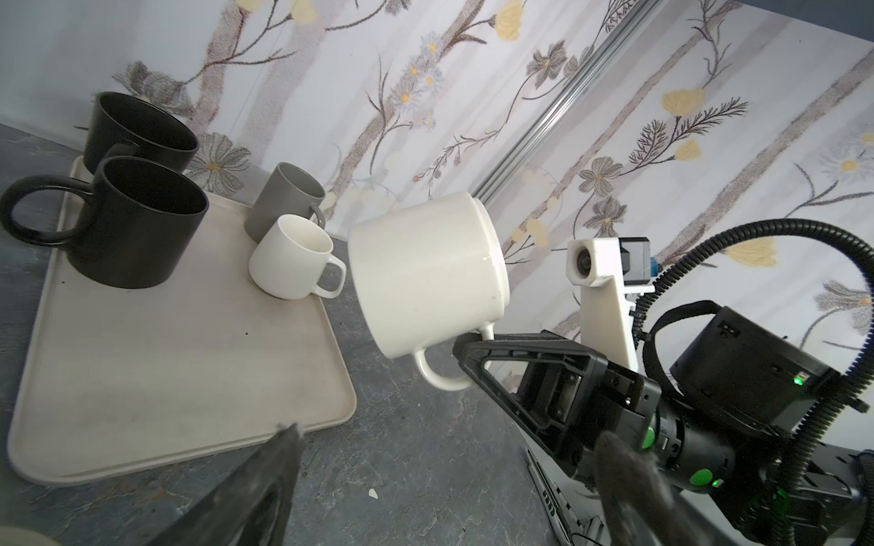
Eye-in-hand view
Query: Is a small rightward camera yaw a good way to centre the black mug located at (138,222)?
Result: No.
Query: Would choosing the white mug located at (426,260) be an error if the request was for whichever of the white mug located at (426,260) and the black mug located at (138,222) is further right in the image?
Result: No.
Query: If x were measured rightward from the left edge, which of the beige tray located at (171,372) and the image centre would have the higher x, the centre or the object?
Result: The centre.
